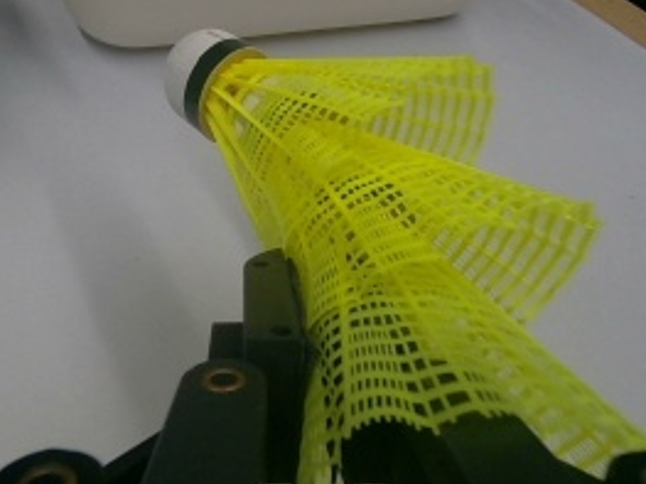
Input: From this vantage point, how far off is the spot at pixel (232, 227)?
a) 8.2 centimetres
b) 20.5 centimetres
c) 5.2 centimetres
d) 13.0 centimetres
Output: b
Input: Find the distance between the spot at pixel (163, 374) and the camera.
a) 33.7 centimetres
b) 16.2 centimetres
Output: b
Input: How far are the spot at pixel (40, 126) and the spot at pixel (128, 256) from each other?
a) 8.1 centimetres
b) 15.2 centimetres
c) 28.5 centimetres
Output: a
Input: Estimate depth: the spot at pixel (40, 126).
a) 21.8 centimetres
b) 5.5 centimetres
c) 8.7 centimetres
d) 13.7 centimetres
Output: a
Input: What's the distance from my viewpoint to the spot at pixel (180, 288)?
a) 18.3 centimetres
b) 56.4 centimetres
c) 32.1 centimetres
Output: a
